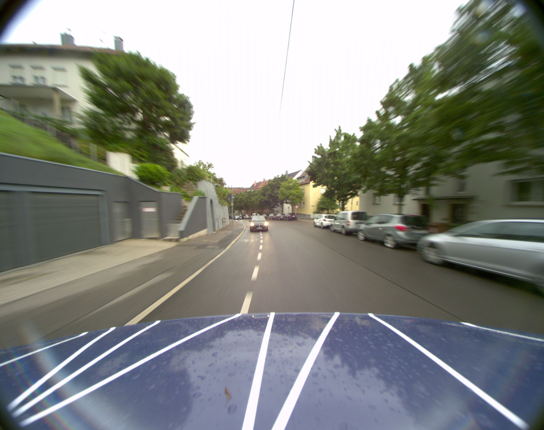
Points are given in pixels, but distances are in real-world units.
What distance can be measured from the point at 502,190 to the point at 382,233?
261 inches

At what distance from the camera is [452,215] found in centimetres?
1231

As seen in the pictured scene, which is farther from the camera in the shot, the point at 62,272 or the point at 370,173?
the point at 370,173

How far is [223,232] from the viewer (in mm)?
17019

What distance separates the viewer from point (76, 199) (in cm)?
727

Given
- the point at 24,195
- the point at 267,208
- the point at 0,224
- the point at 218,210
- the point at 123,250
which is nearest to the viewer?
the point at 0,224

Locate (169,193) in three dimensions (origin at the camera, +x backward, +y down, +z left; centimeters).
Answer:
(-1163, -146, 633)

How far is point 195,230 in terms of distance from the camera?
38.8 ft

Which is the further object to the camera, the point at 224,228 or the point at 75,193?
the point at 224,228

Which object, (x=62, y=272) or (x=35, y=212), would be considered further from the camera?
(x=35, y=212)

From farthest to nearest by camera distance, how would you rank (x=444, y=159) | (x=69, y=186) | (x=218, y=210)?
(x=218, y=210) → (x=444, y=159) → (x=69, y=186)

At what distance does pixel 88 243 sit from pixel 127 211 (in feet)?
7.99

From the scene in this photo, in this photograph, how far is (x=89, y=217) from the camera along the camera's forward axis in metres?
7.81

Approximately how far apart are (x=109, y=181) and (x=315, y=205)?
34286 millimetres

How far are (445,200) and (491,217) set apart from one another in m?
2.53

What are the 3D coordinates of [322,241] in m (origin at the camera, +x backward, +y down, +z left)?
(-11.09, 1.40, -2.88)

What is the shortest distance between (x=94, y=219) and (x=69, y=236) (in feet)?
3.91

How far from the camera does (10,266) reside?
539cm

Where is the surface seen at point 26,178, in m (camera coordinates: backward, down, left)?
(-5.67, -1.14, 7.33)

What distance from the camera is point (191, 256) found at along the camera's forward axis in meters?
7.75

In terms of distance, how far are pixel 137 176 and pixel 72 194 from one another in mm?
2881

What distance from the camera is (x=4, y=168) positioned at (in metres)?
5.24

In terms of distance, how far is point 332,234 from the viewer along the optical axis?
15001 mm
